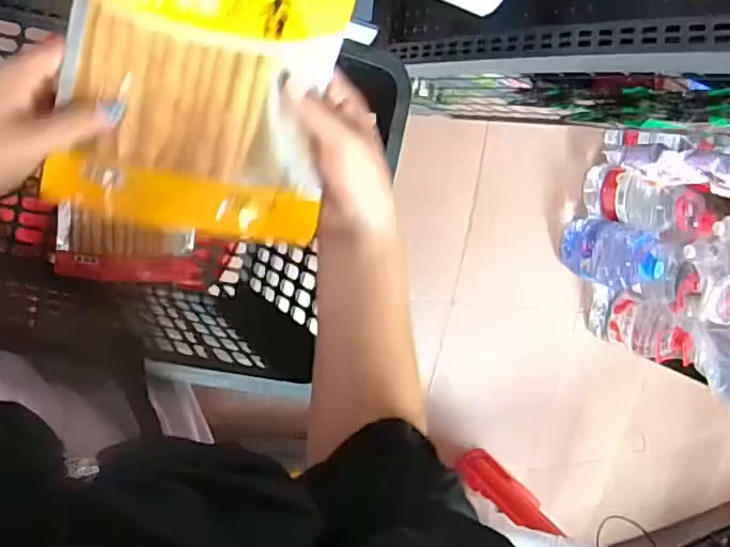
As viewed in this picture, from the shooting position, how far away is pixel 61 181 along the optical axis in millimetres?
346

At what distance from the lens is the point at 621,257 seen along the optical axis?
5.760 ft

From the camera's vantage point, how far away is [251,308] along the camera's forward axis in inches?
34.33

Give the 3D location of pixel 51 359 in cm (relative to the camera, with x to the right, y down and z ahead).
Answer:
(-25.5, 7.6, 50.3)

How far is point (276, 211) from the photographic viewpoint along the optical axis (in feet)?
1.296

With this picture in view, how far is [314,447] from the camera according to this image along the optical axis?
17.60 inches

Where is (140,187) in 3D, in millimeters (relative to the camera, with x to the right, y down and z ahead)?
(-126, -49, 356)

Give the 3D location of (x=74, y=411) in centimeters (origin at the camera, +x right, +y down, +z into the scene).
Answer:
(-20.3, 10.4, 43.8)

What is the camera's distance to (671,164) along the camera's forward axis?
2.729ft

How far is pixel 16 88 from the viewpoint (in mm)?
316

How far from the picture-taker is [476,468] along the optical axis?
1.832m

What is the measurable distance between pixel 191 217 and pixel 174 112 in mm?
61

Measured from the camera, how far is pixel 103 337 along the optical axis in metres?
0.575

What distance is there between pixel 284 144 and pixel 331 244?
7.6 centimetres
